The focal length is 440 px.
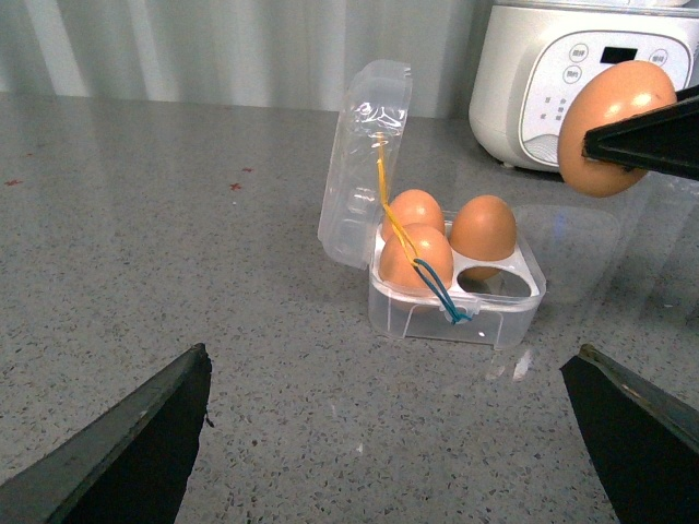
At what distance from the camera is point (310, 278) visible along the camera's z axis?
0.992ft

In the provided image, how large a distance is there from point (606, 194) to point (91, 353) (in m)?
0.272

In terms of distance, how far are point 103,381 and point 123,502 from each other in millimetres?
175

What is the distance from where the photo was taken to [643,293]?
0.311 metres

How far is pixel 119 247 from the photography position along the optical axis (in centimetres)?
32.8

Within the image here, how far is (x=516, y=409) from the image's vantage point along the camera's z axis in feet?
0.707

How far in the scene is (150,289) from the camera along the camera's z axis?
0.932 ft

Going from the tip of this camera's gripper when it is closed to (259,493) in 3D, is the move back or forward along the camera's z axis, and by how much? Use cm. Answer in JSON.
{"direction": "forward", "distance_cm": 7.2}

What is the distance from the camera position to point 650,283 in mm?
323

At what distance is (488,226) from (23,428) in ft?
0.859

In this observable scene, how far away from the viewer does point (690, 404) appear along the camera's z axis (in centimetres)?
22.4

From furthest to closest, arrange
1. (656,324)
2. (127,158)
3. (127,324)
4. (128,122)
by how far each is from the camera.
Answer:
(128,122)
(127,158)
(656,324)
(127,324)

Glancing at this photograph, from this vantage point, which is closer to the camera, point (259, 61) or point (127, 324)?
point (127, 324)

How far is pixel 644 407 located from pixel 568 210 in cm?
39.8

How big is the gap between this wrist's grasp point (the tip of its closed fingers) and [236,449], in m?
0.121

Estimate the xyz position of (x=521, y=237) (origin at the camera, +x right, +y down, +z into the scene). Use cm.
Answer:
(11.7, -2.1, 29.5)

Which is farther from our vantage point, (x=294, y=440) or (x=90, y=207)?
(x=90, y=207)

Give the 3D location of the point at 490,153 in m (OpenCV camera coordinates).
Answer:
(0.173, -0.141, 0.529)

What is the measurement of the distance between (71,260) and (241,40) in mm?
515

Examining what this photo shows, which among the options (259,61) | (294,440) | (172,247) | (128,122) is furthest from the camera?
(259,61)

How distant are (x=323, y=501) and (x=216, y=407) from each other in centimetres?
6.9

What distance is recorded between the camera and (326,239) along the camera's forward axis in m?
0.236

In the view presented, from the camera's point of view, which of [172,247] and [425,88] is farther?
[425,88]

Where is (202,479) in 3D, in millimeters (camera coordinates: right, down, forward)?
(-60, 87, 178)

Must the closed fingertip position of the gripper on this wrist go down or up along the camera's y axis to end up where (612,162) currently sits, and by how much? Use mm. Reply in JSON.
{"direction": "up", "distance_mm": 66}

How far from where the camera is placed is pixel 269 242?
0.343 m

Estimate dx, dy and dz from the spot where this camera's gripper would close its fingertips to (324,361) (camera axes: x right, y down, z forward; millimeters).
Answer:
(-22, 29, 135)
